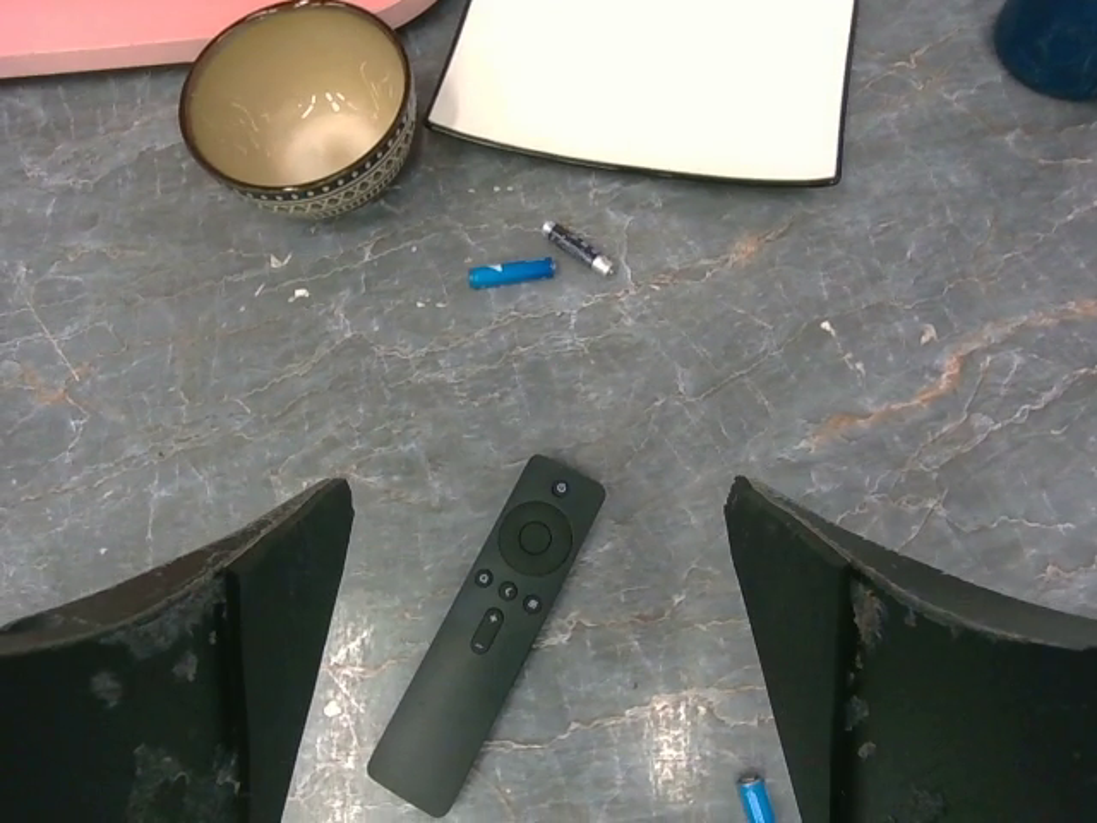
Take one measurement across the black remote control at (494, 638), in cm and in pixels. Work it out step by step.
Real size ~ 3.7 cm
Edge pixels: (448, 614), (527, 655)
Size in pixels = sqrt((527 - 448)**2 + (655 - 614)**2) = 89 px
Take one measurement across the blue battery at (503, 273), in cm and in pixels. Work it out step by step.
Real size ~ 4.4 cm
Edge pixels: (468, 279), (554, 266)
Size in pixels = sqrt((554 - 468)**2 + (279 - 266)**2) = 87 px
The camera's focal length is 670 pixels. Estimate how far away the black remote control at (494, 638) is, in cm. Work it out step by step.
Depth = focal length * real size / size in pixels = 670 * 3.7 / 89 = 27.9 cm
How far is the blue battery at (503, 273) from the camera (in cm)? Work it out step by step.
Depth = focal length * real size / size in pixels = 670 * 4.4 / 87 = 33.9 cm
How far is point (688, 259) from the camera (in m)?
0.34
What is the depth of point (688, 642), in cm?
28.7
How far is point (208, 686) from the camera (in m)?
0.09
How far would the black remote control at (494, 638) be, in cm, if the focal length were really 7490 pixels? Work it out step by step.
Depth = focal length * real size / size in pixels = 7490 * 3.7 / 89 = 311.4 cm
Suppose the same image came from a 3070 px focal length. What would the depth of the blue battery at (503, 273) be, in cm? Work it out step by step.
Depth = focal length * real size / size in pixels = 3070 * 4.4 / 87 = 155.3 cm
